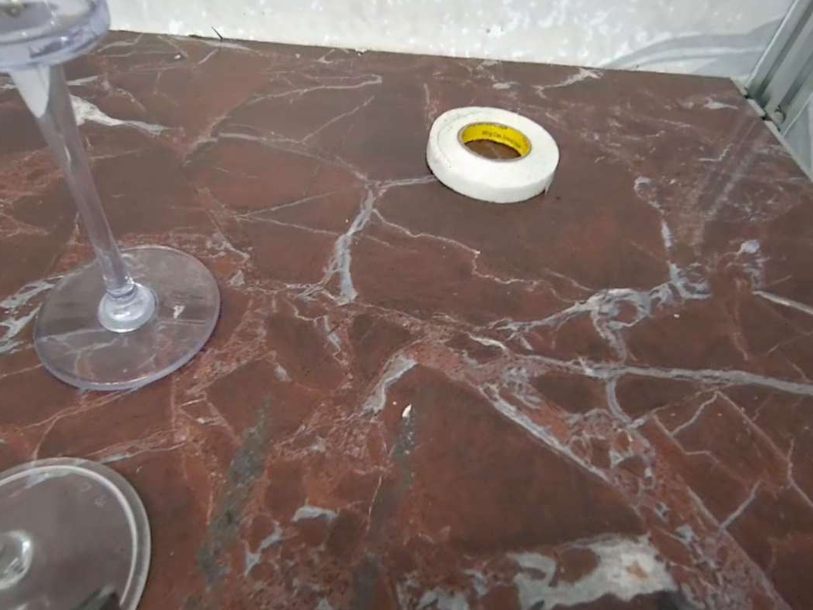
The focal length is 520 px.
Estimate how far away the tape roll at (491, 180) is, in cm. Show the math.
Physical span ≈ 7.1 cm
Opposite edges: (429, 137), (555, 172)
Span in pixels = √((555 - 429)² + (172 - 137)²) = 131 px
Depth = focal length × physical span / span in pixels = 520 × 7.1 / 131 = 28.2 cm
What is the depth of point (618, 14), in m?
0.400
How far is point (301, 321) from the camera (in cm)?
22.1
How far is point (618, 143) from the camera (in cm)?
32.3
